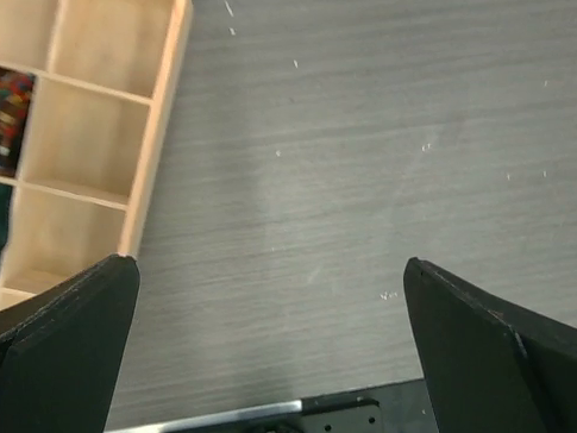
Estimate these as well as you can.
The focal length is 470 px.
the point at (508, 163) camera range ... 16.1 inches
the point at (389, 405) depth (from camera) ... 16.9 inches
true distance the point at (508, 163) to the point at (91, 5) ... 14.4 inches
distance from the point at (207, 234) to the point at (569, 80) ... 13.4 inches
